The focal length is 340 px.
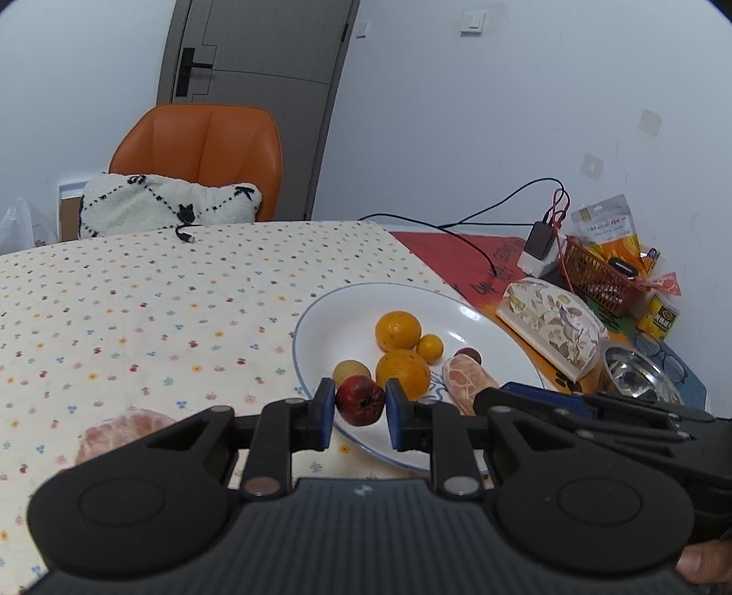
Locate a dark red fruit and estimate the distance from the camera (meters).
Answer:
[359, 402], 0.142 meters

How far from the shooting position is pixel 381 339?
29.4cm

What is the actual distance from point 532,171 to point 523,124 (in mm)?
144

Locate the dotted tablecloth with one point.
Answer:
[137,298]

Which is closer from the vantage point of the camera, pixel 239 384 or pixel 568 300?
pixel 239 384

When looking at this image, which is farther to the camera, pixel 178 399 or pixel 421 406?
pixel 178 399

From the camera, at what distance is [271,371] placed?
0.859 ft

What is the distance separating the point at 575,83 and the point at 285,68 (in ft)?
4.330

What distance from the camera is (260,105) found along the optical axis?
140.3cm

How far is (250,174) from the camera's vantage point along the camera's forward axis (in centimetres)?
77.3

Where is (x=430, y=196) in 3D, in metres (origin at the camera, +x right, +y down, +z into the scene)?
(0.238, -0.383, 1.138)

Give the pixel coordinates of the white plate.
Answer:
[320, 320]

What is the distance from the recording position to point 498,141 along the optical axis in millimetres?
864

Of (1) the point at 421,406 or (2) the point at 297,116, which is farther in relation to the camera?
(2) the point at 297,116

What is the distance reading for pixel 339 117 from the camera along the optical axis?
5.095ft

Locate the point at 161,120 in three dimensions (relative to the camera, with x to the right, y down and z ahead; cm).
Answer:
(-54.3, -49.8, 69.7)

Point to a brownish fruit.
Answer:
[349, 372]

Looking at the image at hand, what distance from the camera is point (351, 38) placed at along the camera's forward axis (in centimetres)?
136.1

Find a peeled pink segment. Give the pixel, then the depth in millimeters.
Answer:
(466, 377), 260 millimeters

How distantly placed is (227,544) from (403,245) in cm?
53.4

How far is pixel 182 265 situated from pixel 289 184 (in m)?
1.537

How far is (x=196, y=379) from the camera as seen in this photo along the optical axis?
0.233m
